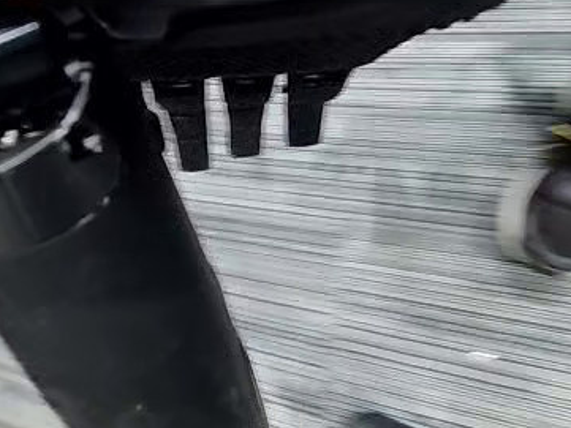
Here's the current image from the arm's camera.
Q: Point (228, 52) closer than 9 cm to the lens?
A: yes
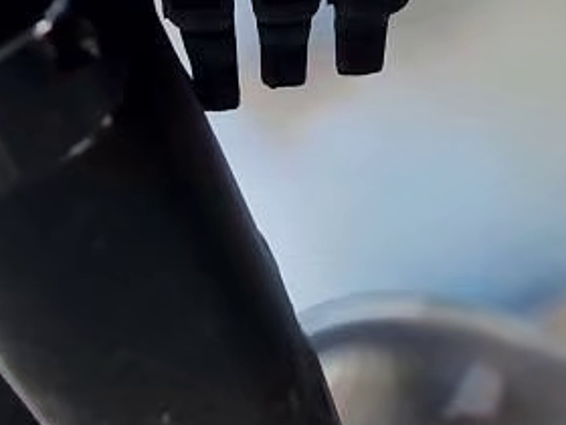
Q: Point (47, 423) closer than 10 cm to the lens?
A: yes
